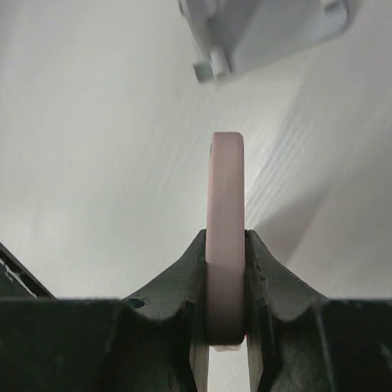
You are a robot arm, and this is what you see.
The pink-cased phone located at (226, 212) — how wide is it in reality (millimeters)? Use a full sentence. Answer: The span of the pink-cased phone located at (226, 212) from edge to edge is 12mm.
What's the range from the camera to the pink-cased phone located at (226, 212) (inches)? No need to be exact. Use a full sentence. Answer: Seen from the camera, the pink-cased phone located at (226, 212) lies at a depth of 4in.
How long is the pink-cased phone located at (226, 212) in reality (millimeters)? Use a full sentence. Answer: The real-world length of the pink-cased phone located at (226, 212) comes to approximately 69mm.
